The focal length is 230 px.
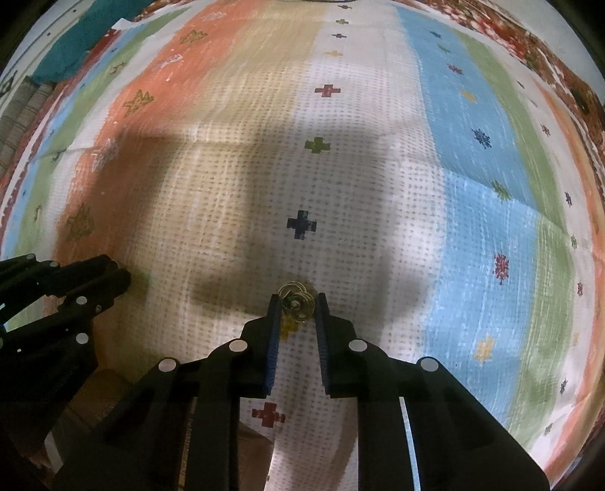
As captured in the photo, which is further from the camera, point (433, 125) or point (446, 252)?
point (433, 125)

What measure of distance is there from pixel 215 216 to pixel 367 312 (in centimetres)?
10.3

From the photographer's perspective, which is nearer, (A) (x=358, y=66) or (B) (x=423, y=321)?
(B) (x=423, y=321)

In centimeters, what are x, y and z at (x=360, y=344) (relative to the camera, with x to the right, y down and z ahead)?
(1.9, 3.2, 7.1)

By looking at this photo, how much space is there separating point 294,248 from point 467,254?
0.357 feet

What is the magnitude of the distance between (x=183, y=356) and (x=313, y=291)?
3.47 inches

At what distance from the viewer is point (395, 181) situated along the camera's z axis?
130mm

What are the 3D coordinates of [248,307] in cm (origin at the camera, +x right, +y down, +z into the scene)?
(-2.9, 3.2, 12.1)

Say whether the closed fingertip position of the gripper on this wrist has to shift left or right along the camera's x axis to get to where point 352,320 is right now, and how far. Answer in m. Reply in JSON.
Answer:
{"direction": "right", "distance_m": 0.026}

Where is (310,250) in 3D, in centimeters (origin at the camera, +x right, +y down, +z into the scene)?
(0.5, 0.2, 12.6)

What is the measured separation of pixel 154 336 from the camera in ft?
0.385

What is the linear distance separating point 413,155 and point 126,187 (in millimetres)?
210

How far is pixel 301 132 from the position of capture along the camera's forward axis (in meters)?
0.142

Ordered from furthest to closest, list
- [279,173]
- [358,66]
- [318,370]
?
[358,66] > [279,173] > [318,370]

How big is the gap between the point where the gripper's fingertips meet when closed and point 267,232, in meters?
0.049

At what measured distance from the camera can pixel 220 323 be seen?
119 mm

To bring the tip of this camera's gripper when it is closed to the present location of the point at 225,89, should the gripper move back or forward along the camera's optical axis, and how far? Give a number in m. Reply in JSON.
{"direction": "forward", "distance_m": 0.026}

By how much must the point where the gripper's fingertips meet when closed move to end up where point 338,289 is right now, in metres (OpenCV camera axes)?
(0.018, -0.014, -0.009)

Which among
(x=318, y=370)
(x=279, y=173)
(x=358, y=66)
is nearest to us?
(x=318, y=370)

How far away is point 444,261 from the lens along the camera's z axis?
0.393 feet

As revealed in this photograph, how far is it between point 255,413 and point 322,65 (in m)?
0.266

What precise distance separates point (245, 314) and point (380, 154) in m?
0.127

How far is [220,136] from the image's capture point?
14.4 cm

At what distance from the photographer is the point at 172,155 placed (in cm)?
14.3

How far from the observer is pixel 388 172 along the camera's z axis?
0.132 meters

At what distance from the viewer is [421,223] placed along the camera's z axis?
0.125 m
